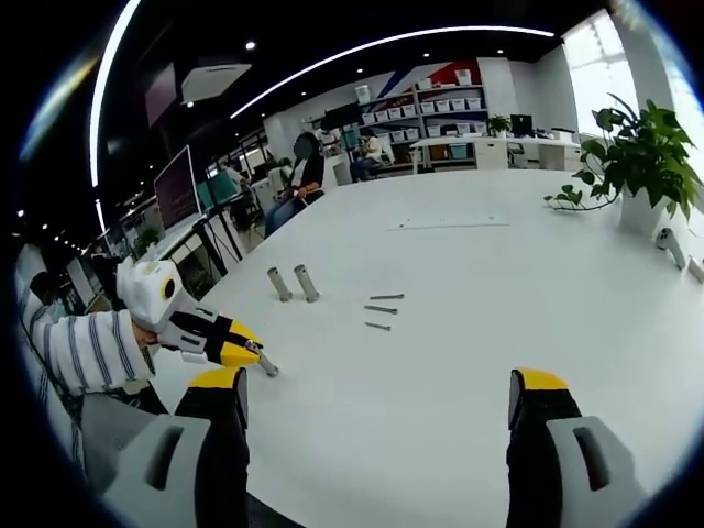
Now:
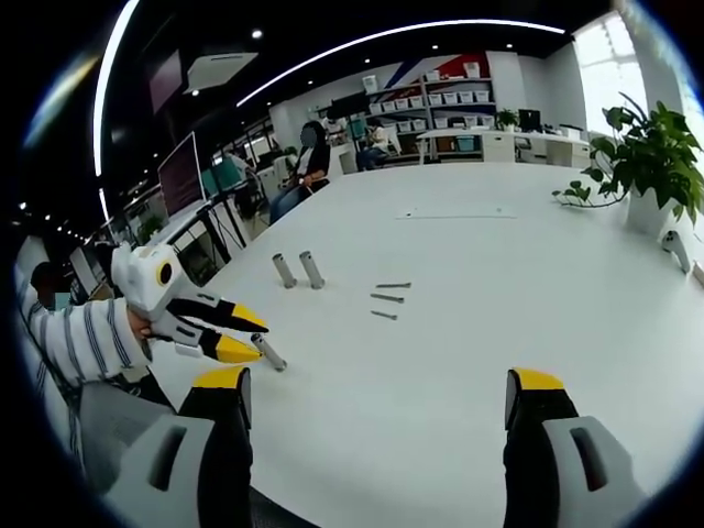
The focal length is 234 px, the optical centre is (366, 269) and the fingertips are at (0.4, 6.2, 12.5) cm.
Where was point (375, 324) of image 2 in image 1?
[369, 335]
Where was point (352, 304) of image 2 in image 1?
[346, 316]
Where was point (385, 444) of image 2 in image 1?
[380, 452]
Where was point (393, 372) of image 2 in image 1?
[387, 381]
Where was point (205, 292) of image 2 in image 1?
[203, 306]
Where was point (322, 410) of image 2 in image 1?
[317, 418]
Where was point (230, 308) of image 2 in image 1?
[228, 324]
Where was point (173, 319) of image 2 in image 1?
[177, 330]
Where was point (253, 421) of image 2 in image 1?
[249, 422]
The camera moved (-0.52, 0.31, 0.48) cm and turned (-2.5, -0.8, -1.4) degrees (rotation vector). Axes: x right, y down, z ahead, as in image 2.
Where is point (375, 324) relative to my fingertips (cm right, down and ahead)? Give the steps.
Same point in image 1: (369, 335)
Lens distortion: small
With the camera's turn undone = (369, 335) rotated by (2.5, 0.8, 1.4) degrees = (371, 324)
Disparity in x = 371 - 375 = -4 px, too small to triangulate
Depth ≈ 29.6 cm
Right of the camera ≈ 1.2 cm
Down from the camera ≈ 7.1 cm
Offset = (right, down, depth) - fingertips = (1.2, 7.1, 29.6) - (0.4, 6.2, 12.5) = (0.8, 0.9, 17.1) cm
Would the fingertips close on that exact spot? no
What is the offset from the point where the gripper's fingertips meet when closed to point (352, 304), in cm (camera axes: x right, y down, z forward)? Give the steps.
Same point in image 1: (346, 316)
Lens distortion: small
With the camera's turn undone = (346, 316) rotated by (2.5, 0.8, 1.4) degrees = (348, 305)
Disparity in x = 348 - 352 = -4 px, too small to triangulate
Depth ≈ 34.0 cm
Right of the camera = (x - centre x) × depth / focal length = (352 - 366) × 34.0 / 234 = -2.0 cm
Down from the camera = (y - centre y) × depth / focal length = (304 - 269) × 34.0 / 234 = 5.1 cm
Offset = (right, down, depth) - fingertips = (-2.0, 5.1, 34.0) - (0.4, 6.2, 12.5) = (-2.4, -1.1, 21.5) cm
Would the fingertips close on that exact spot? no
